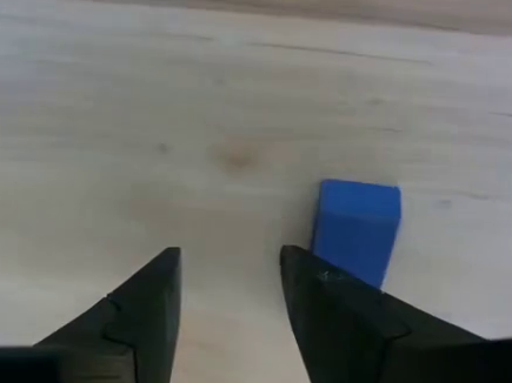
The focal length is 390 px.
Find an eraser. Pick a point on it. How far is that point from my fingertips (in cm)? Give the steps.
Where the fingertips would meet: pixel (241, 269), depth ≈ 10.9 cm
Eraser: pixel (357, 230), depth ≈ 9.5 cm
Ahead = object depth - fingertip depth = 9.5 - 10.9 = -1.4 cm
Right of the fingertips ≈ 2.7 cm
Down from the fingertips ≈ -1.2 cm
Total distance = √(ahead² + right² + down²) = √((-1.4)² + 2.7² + (-1.2)²) = 3.3 cm
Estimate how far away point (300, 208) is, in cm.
10.3
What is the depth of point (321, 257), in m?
0.10
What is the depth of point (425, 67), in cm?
8.3
